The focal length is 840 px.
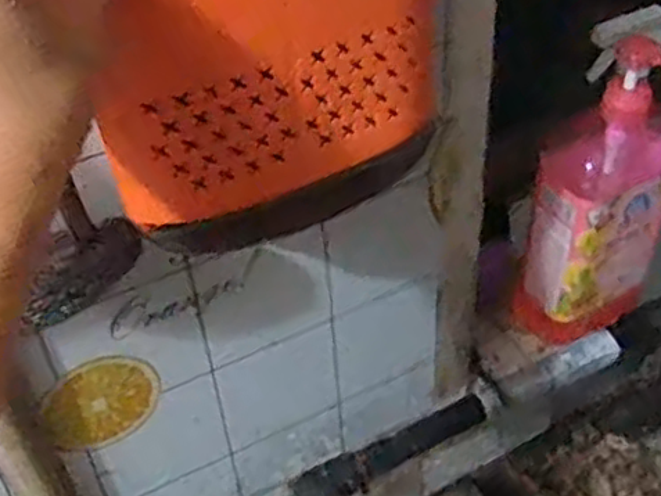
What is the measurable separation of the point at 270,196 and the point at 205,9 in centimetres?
10.4

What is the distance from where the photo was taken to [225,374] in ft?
1.862

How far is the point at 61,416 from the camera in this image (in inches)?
20.11

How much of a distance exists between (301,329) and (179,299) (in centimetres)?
10.3

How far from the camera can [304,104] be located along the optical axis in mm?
385

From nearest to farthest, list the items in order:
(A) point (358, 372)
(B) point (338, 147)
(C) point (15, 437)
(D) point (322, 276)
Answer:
(B) point (338, 147)
(C) point (15, 437)
(D) point (322, 276)
(A) point (358, 372)

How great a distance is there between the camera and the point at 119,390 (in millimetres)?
527

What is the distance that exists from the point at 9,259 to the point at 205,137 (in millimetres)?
143

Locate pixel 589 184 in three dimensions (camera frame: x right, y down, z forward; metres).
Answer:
(0.199, -0.049, 0.642)

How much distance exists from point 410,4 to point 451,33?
0.391 feet

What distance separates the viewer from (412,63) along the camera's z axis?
1.325 feet

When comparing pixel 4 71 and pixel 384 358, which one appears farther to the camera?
pixel 384 358

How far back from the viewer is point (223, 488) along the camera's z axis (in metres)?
0.633

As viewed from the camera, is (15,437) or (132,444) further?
(132,444)

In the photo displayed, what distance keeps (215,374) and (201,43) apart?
10.97 inches

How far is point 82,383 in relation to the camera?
50.8 centimetres

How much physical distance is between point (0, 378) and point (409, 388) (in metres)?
0.477

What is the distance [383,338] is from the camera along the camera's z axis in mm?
631

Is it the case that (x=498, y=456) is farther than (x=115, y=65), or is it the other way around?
(x=498, y=456)

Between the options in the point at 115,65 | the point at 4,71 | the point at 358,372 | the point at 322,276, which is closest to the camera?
the point at 4,71

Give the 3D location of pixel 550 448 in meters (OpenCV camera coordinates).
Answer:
(0.215, 0.195, 0.809)

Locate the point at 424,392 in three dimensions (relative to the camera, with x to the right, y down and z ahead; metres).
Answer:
(0.079, 0.121, 0.696)

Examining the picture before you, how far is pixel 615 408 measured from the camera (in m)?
0.835
